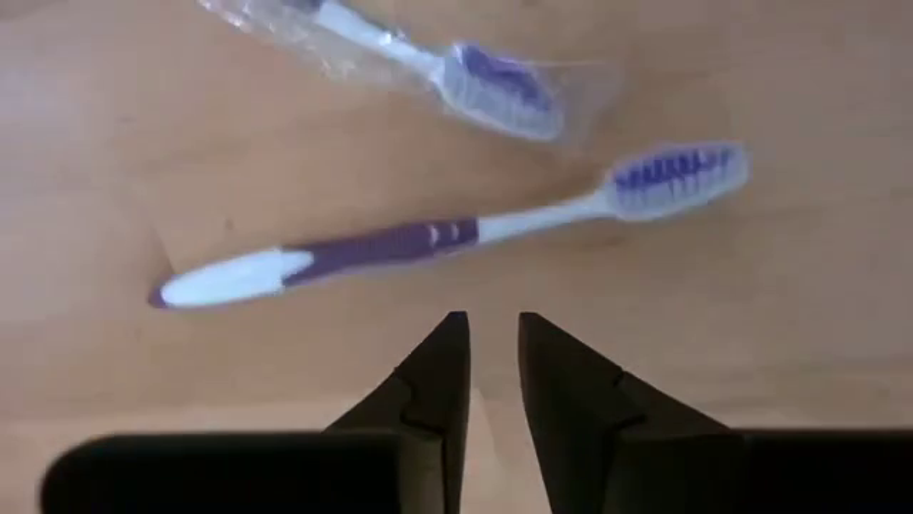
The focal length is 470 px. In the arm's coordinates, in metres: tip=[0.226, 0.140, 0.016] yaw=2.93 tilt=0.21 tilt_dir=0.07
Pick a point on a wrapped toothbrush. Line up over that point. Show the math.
Wrapped toothbrush: at (427, 57)
Spot straight below the gripper: (510, 279)
Gap right in the picture ≈ -0.024 m
Gap up in the picture ≈ 0.059 m
Picture right, in the arm's axes = (cos(yaw), sin(yaw)) = (cos(2.93), sin(2.93)) = (-0.978, 0.210)
Picture up, in the arm's axes = (-sin(yaw), cos(yaw)) = (-0.210, -0.978)
Move = gap right × picture right + gap up × picture up = -0.024 × (-0.978, 0.210) + 0.059 × (-0.210, -0.978) = (0.011, -0.063) m
Goal = tip + move = (0.226, 0.140) + (0.011, -0.063) = (0.237, 0.077) m
Length of the move = √(0.011² + (-0.063)²) = 0.064 m
Lined up before the move (within 0.02 m)? 0.064 ≥ 0.02, so no
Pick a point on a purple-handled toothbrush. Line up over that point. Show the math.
Purple-handled toothbrush: at (427, 244)
Spot straight below the gripper: (510, 279)
Gap right in the picture ≈ -0.024 m
Gap up in the picture ≈ 0.010 m
Picture right, in the arm's axes = (cos(yaw), sin(yaw)) = (cos(2.93), sin(2.93)) = (-0.978, 0.210)
Picture up, in the arm's axes = (-sin(yaw), cos(yaw)) = (-0.210, -0.978)
Move = gap right × picture right + gap up × picture up = -0.024 × (-0.978, 0.210) + 0.010 × (-0.210, -0.978) = (0.021, -0.015) m
Goal = tip + move = (0.226, 0.140) + (0.021, -0.015) = (0.247, 0.125) m
Length of the move = √(0.021² + (-0.015)²) = 0.026 m
Lined up before the move (within 0.02 m)? 0.026 ≥ 0.02, so no
